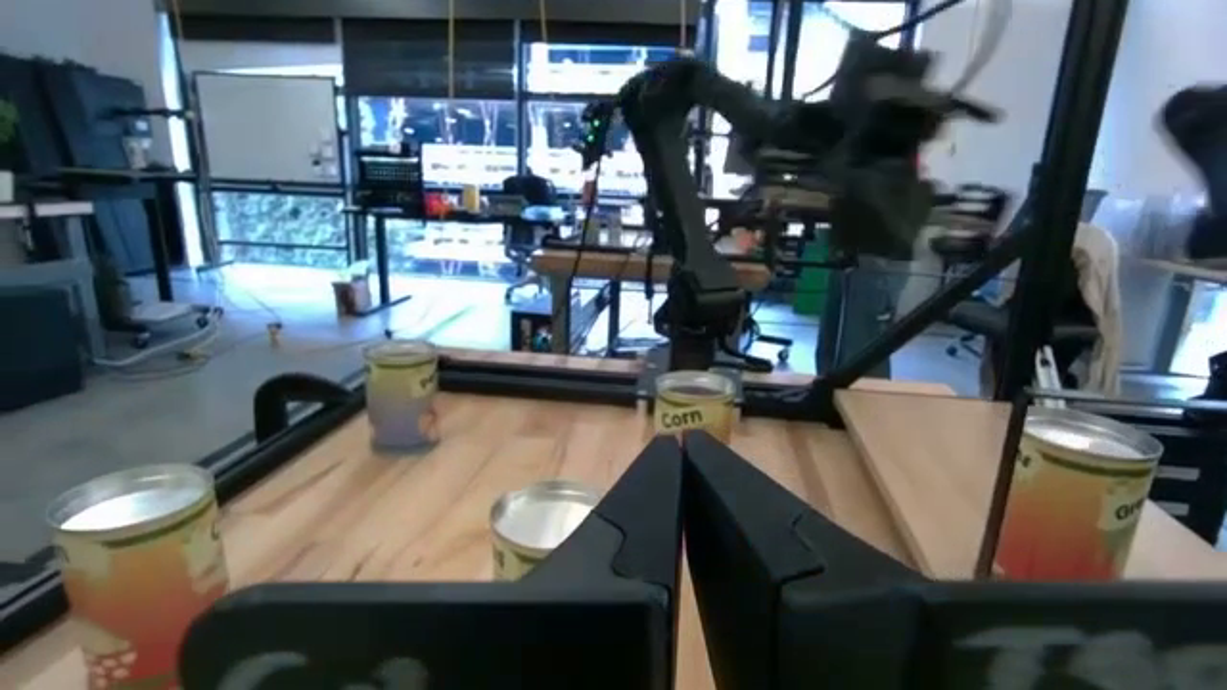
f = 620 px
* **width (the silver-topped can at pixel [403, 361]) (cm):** 6.0
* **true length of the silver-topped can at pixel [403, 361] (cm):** 10.3
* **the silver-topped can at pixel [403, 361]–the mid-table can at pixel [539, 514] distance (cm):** 30.4
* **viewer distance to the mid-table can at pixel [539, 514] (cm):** 31.7
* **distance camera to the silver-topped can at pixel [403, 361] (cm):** 56.8
